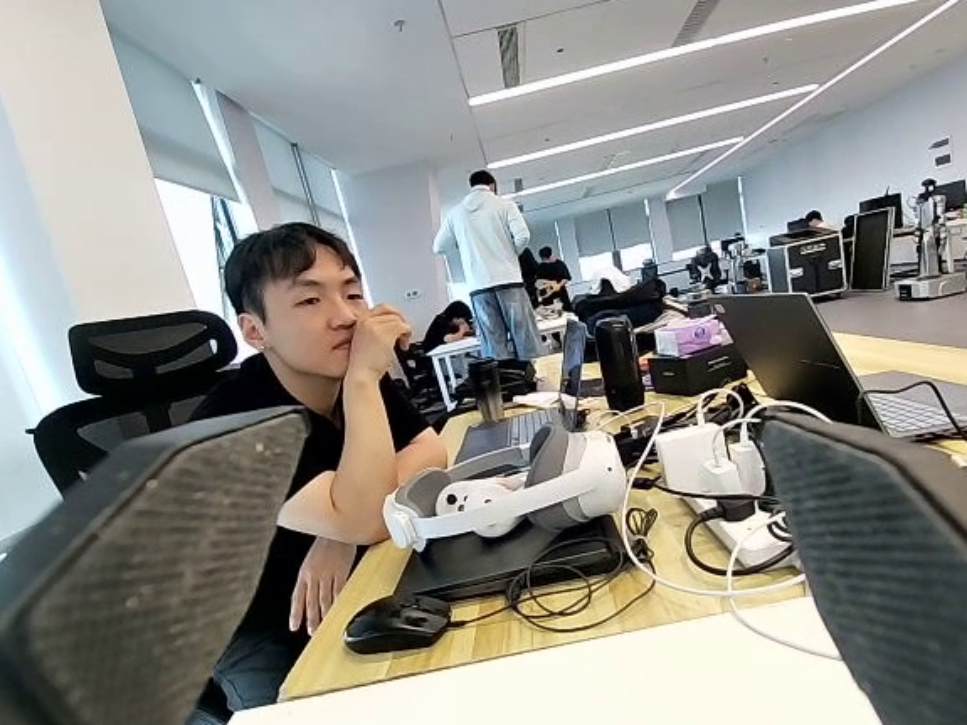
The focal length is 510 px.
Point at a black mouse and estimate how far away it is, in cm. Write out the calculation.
Position in the image: (399, 624)
Edges: (347, 628), (449, 617)
Apparent size = √((449 − 347)² + (628 − 617)²) = 103 px
True size ≈ 10.1 cm
Distance = focal length × true size ÷ apparent size = 510 × 10.1 ÷ 103 = 50.0 cm
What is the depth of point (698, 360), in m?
1.184
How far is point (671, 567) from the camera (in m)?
0.519
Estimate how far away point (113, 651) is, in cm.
5.5
